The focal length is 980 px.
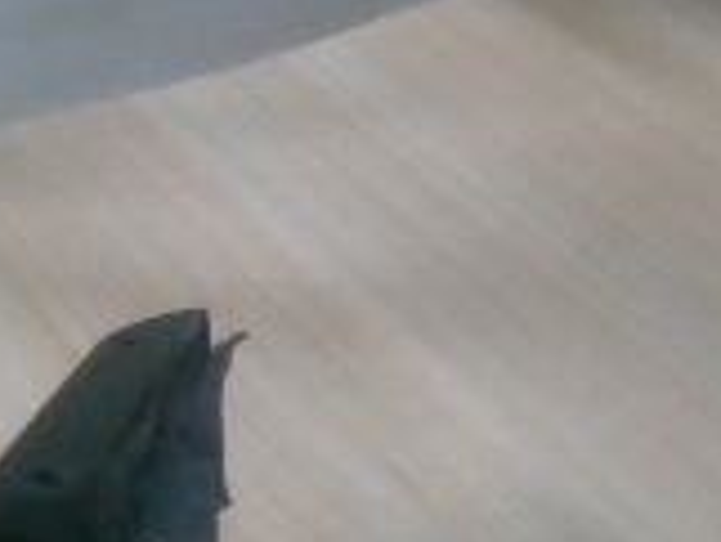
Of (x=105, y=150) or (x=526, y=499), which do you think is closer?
(x=526, y=499)

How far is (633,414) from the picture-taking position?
140 millimetres

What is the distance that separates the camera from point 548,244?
0.512ft

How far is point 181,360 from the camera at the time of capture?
0.087m

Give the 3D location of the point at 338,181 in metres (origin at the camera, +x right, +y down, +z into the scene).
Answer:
(-0.004, -0.015, 0.165)

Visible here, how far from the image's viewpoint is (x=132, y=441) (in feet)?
0.242

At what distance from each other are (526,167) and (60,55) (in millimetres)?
76

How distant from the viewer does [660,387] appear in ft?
0.466

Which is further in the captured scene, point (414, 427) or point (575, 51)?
point (575, 51)

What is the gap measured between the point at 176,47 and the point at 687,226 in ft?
0.278

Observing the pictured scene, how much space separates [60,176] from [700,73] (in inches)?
4.49

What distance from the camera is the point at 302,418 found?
0.142m

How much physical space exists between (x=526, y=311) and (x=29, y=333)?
0.077 metres

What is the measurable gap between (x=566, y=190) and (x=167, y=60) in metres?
0.068

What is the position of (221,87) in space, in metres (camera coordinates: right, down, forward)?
(-0.025, -0.033, 0.177)

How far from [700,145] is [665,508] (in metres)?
0.066

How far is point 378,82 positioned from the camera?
0.176 m

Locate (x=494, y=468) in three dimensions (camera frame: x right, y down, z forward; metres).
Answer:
(0.019, 0.028, 0.137)

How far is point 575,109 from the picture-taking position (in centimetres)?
17.1

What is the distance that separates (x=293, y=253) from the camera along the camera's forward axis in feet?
0.517
